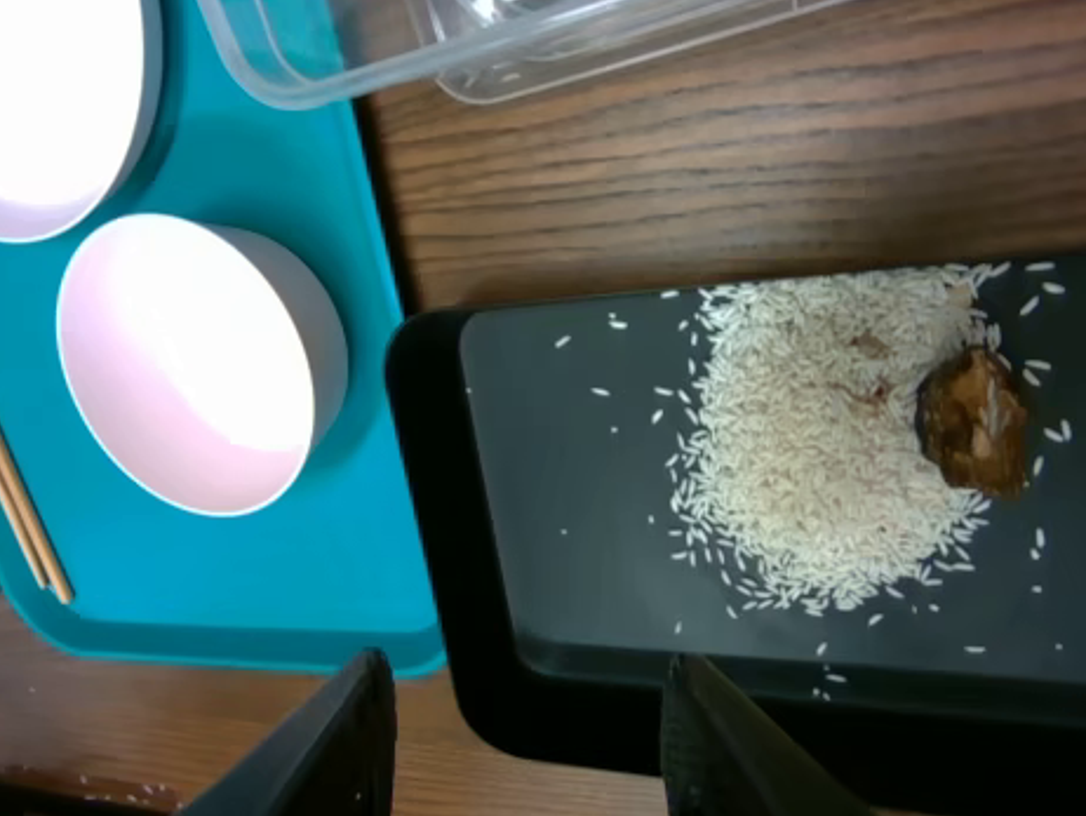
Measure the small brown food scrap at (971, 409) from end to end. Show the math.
Physical size ≈ 4.1 cm
Endpoints: (971, 349), (971, 487)
Size in pixels = 487 - 349 = 138 px
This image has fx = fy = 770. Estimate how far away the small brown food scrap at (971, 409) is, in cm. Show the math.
Distance from the camera = focal length * physical size / size in pixels = 770 * 4.1 / 138 = 22.9 cm
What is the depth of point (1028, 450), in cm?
24.1
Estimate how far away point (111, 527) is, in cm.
40.7
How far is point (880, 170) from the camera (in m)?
0.234
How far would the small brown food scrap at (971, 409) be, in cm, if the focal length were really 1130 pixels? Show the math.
Distance from the camera = focal length * physical size / size in pixels = 1130 * 4.1 / 138 = 33.6 cm
